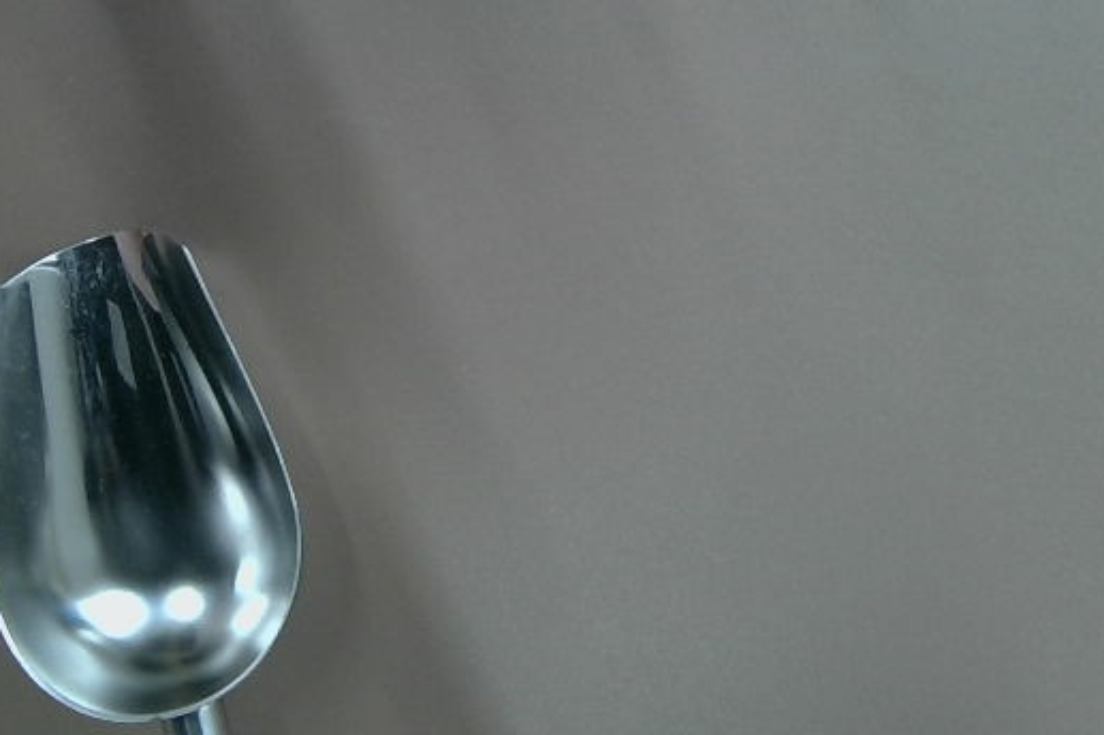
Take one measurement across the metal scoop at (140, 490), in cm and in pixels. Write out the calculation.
Actual span ≈ 14.5 cm
Edge pixels: (140, 233), (140, 721)
Span in the image = 721 − 233 = 488 px
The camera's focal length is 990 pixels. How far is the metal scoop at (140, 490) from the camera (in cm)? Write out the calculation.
Distance from the camera = focal length × actual span / span in the image = 990 × 14.5 / 488 = 29.4 cm
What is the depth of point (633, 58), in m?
0.312
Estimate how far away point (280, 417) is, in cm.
32.7
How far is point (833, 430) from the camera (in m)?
0.316
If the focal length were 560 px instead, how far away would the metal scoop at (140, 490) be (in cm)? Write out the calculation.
Distance from the camera = focal length × actual span / span in the image = 560 × 14.5 / 488 = 16.6 cm
